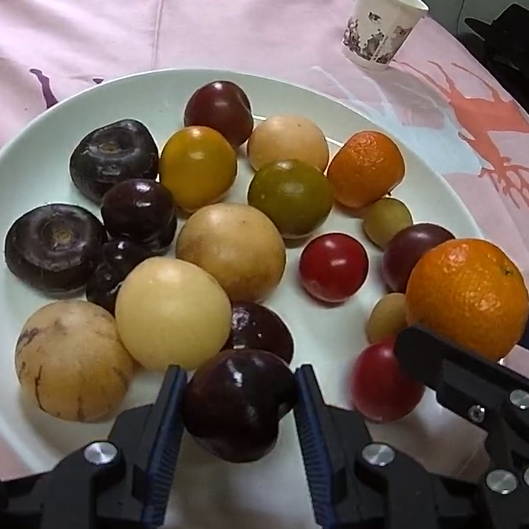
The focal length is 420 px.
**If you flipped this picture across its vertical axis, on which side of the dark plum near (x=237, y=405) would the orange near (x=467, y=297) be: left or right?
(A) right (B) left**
(B) left

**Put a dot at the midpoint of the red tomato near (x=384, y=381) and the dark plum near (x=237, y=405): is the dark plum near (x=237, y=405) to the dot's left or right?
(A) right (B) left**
(B) left

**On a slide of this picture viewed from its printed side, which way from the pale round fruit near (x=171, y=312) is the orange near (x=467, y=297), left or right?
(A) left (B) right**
(B) right

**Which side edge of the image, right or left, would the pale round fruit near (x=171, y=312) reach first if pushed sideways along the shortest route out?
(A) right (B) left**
(B) left

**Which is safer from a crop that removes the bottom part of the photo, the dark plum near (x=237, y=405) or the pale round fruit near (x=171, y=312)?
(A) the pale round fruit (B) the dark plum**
(A) the pale round fruit

